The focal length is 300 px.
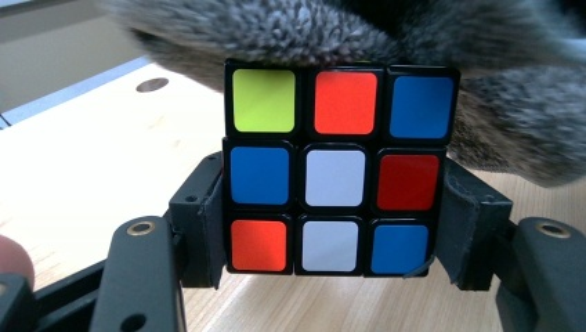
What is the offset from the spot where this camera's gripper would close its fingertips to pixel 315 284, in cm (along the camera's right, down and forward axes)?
(0.4, 6.5, 7.0)

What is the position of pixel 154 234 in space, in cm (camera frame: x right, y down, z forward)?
(-3.2, 1.6, 6.9)

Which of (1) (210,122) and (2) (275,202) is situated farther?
(1) (210,122)

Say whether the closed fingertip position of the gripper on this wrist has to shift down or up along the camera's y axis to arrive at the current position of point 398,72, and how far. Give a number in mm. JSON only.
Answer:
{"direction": "up", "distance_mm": 32}

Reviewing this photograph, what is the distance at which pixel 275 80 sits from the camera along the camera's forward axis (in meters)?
0.079

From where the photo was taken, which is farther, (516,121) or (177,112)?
(177,112)

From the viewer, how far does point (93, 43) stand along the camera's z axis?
4.532 ft

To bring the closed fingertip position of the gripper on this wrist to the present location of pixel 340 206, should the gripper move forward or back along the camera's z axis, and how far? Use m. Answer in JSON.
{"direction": "back", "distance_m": 0.026}

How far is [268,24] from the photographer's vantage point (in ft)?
0.264

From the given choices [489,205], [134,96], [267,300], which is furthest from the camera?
[134,96]

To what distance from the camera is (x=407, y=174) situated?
8.4 cm

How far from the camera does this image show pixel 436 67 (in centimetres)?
7.7

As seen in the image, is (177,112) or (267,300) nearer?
(267,300)

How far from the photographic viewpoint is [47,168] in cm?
30.9

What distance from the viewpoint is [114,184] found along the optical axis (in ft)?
0.909

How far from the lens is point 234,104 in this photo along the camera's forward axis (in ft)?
0.267

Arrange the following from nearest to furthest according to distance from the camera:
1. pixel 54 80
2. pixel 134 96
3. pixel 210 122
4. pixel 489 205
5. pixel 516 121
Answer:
pixel 489 205
pixel 516 121
pixel 210 122
pixel 134 96
pixel 54 80

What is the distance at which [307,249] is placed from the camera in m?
0.090

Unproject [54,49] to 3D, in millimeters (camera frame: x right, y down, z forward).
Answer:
(-1014, -498, 1266)

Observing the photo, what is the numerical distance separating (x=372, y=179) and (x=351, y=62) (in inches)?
1.28

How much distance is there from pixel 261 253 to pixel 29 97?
1613 mm

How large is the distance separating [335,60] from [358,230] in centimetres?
4.8

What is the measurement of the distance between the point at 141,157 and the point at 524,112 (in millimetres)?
311

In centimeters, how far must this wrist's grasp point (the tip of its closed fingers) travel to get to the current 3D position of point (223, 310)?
11.3

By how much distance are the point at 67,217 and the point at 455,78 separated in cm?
29.7

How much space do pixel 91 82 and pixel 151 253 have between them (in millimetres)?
1701

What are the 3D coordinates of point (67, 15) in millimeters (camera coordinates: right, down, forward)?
(-964, -641, 1270)
